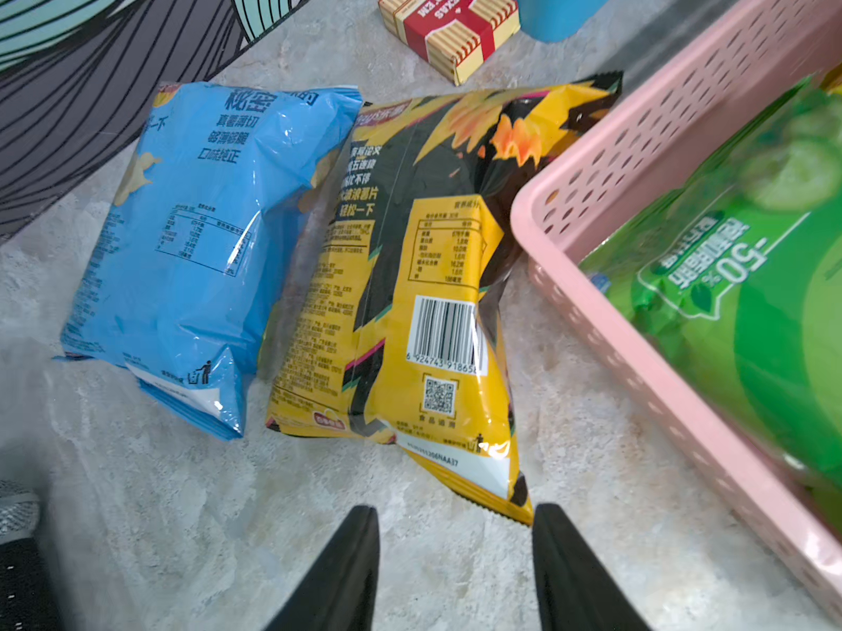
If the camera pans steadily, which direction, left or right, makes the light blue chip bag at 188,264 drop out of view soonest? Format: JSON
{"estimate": "right"}
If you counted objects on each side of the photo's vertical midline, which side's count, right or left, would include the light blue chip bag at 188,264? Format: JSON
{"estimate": "left"}
